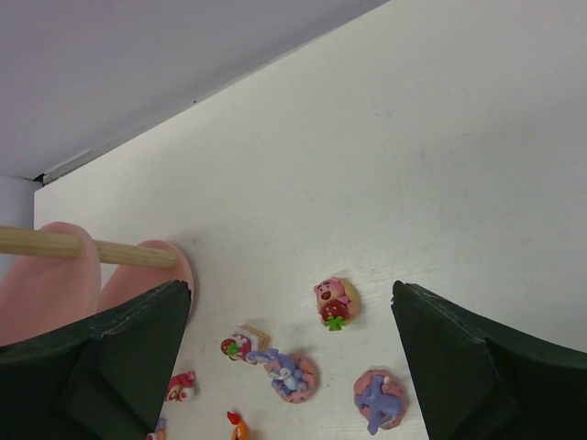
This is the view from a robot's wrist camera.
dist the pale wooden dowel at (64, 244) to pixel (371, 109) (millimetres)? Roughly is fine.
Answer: About 433 millimetres
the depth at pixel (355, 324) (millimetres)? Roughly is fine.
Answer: About 465 millimetres
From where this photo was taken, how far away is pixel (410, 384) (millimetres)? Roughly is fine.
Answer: About 422 millimetres
